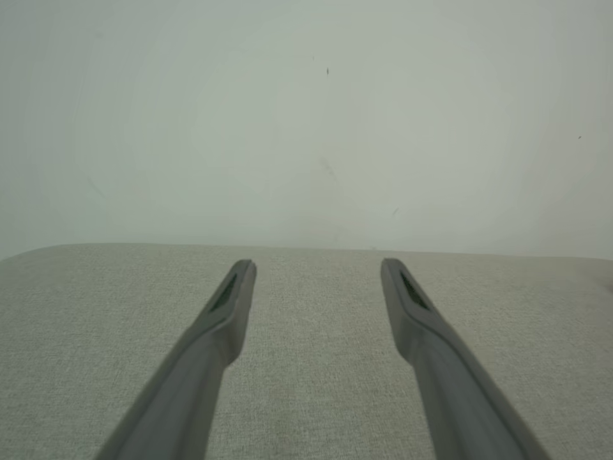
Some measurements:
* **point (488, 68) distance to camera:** 0.594 m
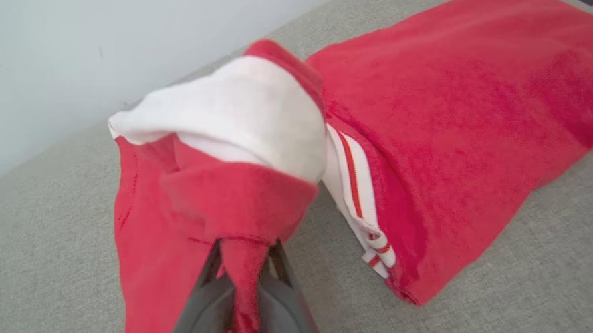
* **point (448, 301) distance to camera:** 0.164 m
